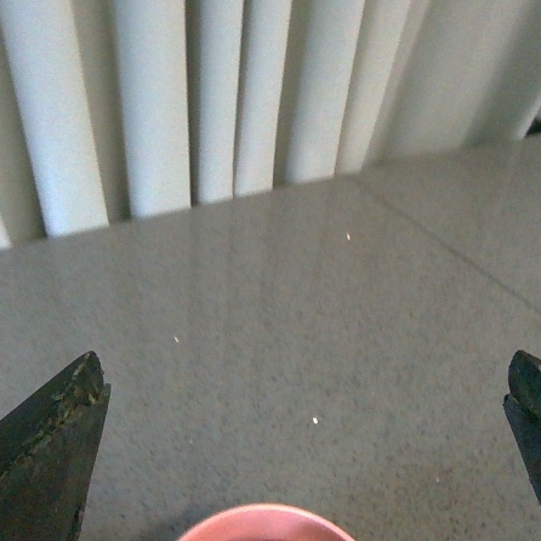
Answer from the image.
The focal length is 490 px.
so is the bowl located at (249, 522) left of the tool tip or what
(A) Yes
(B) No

(A)

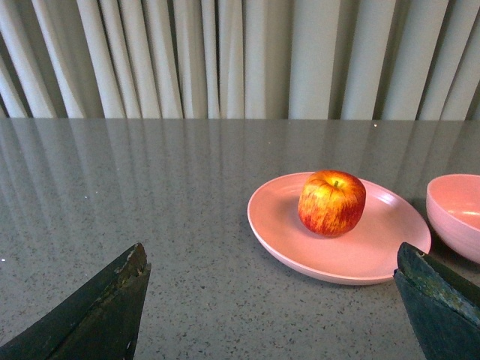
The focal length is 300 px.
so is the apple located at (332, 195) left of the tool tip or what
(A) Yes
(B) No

(B)

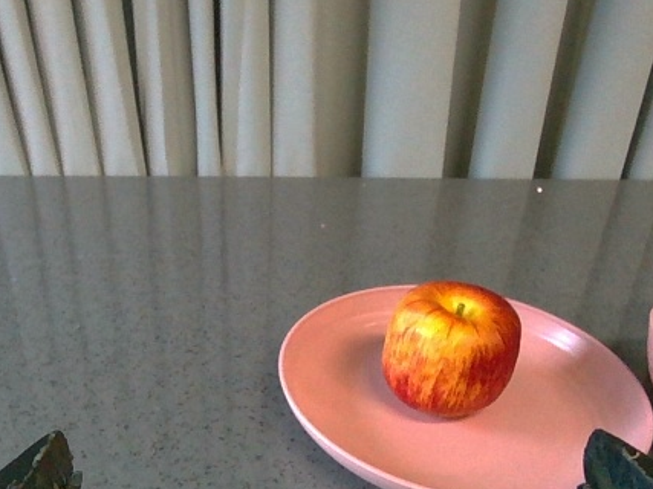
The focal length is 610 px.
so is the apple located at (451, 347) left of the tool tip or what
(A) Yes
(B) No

(B)

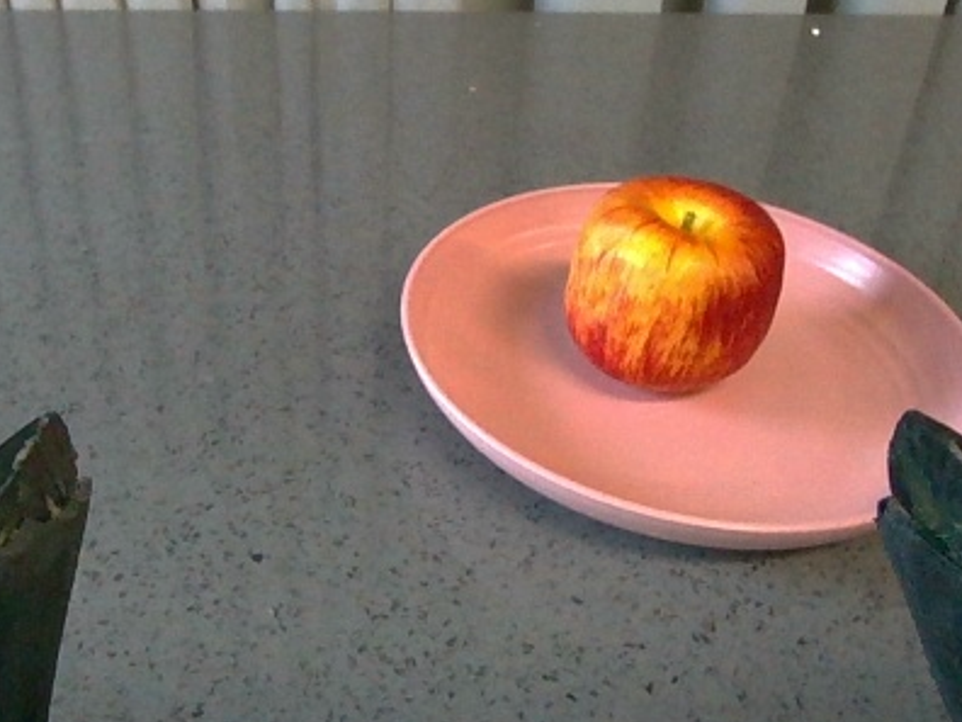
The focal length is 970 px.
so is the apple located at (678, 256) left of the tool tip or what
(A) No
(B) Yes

(A)

